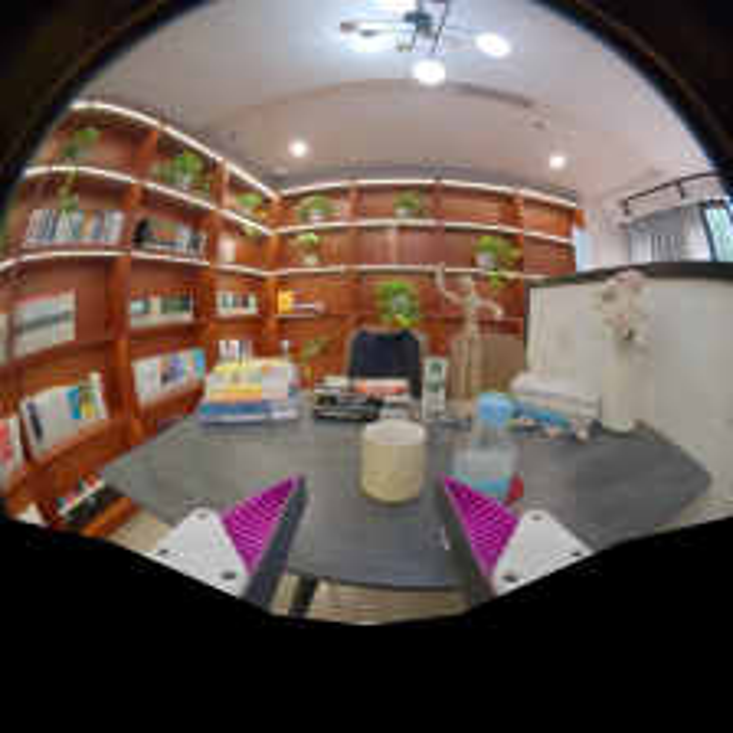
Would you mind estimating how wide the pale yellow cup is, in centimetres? 7.4cm
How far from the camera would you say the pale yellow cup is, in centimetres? 32.7cm
